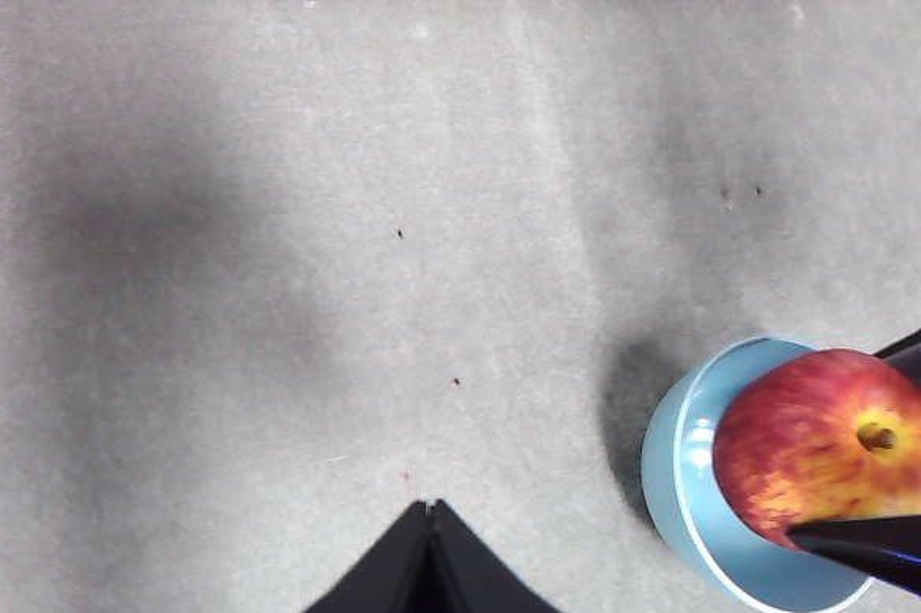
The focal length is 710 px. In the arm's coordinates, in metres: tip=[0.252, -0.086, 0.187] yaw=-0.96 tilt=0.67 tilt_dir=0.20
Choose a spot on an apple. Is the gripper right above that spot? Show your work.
Apple: pixel (817, 442)
Spot straight below the gripper: (298, 557)
Gap right in the image: about 0.179 m
Gap up in the image: about 0.041 m
Image right, in the arm's axes = (cos(yaw), sin(yaw)) = (cos(-0.96), sin(-0.96)) = (0.574, -0.819)
Image up, in the arm's axes = (-sin(yaw), cos(yaw)) = (0.819, 0.574)
Move = gap right * image right + gap up * image up = 0.179 * (0.574, -0.819) + 0.041 * (0.819, 0.574) = (0.136, -0.123) m
Goal = tip + move = (0.252, -0.086) + (0.136, -0.123) = (0.388, -0.209) m
Length of the move = sqrt(0.136^2 + (-0.123)^2) = 0.183 m
Lined up (within 0.02 m)? 0.183 >= 0.02, so no
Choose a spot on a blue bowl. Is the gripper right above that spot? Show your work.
Blue bowl: pixel (783, 582)
Spot straight below the gripper: (298, 557)
Gap right in the image: about 0.208 m
Gap up in the image: about -0.011 m
Image right, in the arm's axes = (cos(yaw), sin(yaw)) = (cos(-0.96), sin(-0.96)) = (0.574, -0.819)
Image up, in the arm's axes = (-sin(yaw), cos(yaw)) = (0.819, 0.574)
Move = gap right * image right + gap up * image up = 0.208 * (0.574, -0.819) + (-0.011) * (0.819, 0.574) = (0.110, -0.177) m
Goal = tip + move = (0.252, -0.086) + (0.110, -0.177) = (0.362, -0.263) m
Length of the move = sqrt(0.110^2 + (-0.177)^2) = 0.208 m
Lined up (within 0.02 m)? 0.208 >= 0.02, so no
